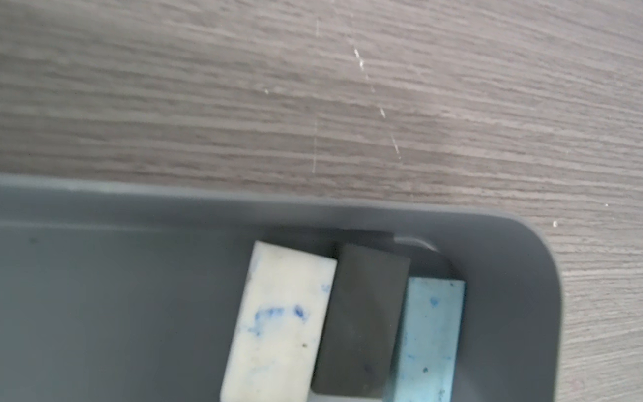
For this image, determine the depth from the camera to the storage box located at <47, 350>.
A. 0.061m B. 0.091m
B
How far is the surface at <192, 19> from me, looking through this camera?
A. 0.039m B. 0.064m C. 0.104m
C
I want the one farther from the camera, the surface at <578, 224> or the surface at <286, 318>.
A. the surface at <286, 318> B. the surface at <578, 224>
B
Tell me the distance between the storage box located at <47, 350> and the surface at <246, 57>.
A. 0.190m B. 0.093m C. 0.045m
B
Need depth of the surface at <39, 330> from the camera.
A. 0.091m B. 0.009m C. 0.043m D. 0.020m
A
